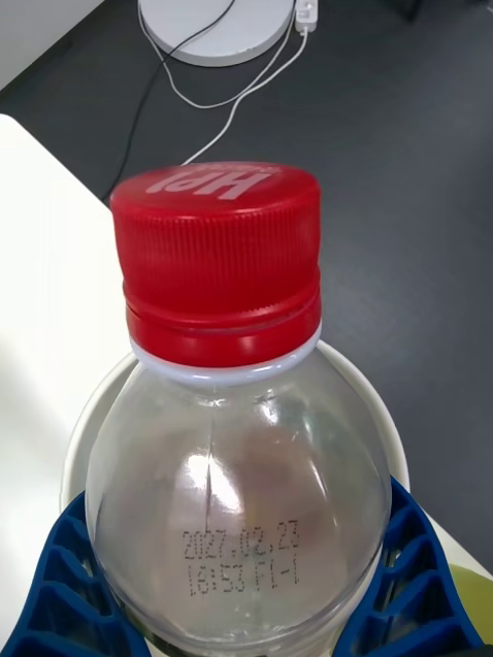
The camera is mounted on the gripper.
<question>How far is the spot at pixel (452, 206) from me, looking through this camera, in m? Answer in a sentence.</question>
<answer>That's 1.35 metres.</answer>
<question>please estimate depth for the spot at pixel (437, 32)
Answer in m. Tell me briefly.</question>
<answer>Maybe 1.52 metres.</answer>
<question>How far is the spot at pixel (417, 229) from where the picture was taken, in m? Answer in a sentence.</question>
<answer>It's roughly 1.34 metres from the lens.</answer>
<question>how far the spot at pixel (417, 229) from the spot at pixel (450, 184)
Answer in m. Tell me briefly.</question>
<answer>0.21 metres or so.</answer>
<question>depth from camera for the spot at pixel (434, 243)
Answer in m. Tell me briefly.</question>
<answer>Roughly 1.32 metres.</answer>
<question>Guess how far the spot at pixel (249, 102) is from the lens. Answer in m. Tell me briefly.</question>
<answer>Roughly 1.46 metres.</answer>
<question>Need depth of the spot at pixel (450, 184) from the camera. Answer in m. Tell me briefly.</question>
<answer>1.37 metres or so.</answer>
